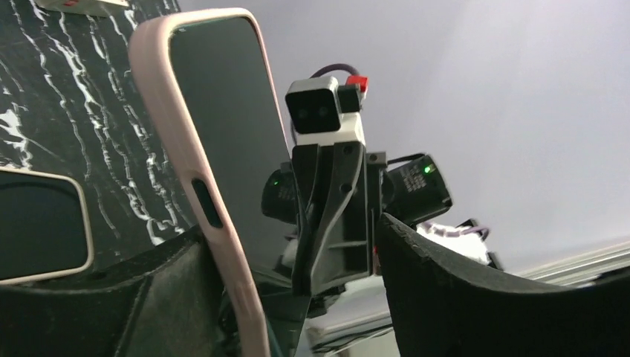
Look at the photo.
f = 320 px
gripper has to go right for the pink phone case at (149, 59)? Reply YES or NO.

NO.

